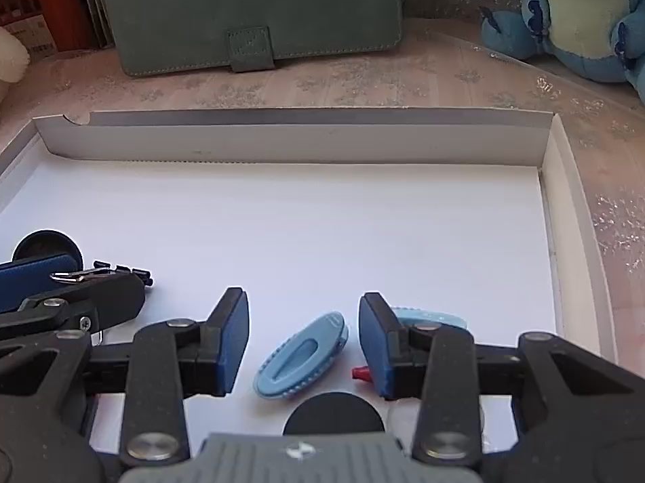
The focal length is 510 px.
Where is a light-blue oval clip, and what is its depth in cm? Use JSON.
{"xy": [302, 356], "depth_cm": 16.7}
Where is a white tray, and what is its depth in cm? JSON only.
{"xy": [574, 236], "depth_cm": 17.1}
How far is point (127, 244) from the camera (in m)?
0.23
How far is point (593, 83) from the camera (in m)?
0.28
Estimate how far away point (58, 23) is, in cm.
41.3
